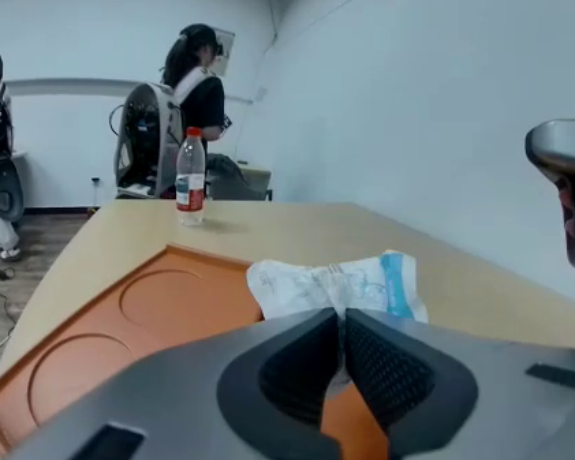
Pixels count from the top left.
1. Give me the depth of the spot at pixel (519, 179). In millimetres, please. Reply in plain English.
The distance between the camera and the spot at pixel (519, 179) comes out to 372mm.
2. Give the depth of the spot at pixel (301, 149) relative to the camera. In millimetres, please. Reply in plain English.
The spot at pixel (301, 149) is at a depth of 1526mm.
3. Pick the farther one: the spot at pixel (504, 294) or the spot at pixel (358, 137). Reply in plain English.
Looking at the spot at pixel (504, 294) and the spot at pixel (358, 137), the one further back is the spot at pixel (358, 137).
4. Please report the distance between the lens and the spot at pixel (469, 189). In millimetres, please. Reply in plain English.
Along the camera's viewing axis, the spot at pixel (469, 189) is 532mm out.
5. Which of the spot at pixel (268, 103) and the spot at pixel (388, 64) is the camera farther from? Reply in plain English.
Seen from the camera, of the spot at pixel (268, 103) and the spot at pixel (388, 64) the further one is the spot at pixel (268, 103).
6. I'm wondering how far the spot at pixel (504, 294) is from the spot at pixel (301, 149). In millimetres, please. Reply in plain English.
From the spot at pixel (301, 149) to the spot at pixel (504, 294) it is 1508mm.
